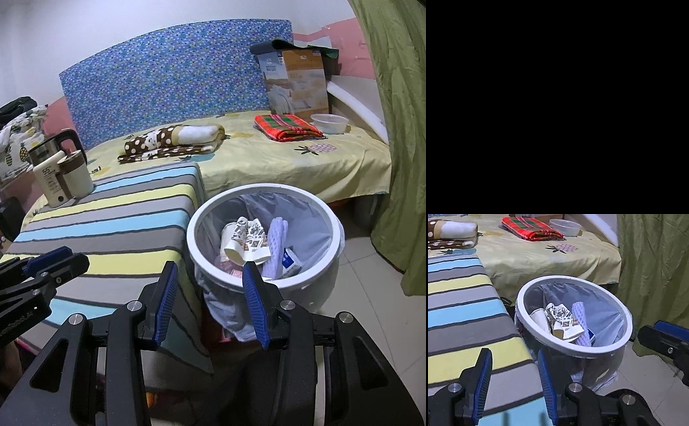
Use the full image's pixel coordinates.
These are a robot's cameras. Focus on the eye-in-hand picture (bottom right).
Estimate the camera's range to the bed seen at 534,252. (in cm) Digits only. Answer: 74.3
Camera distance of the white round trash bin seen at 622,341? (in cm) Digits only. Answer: 30.4
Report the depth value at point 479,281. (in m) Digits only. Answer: 0.357
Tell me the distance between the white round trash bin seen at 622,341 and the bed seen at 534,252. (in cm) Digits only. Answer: 58.7
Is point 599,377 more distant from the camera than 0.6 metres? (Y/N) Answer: N
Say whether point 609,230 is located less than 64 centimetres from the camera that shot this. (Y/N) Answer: N
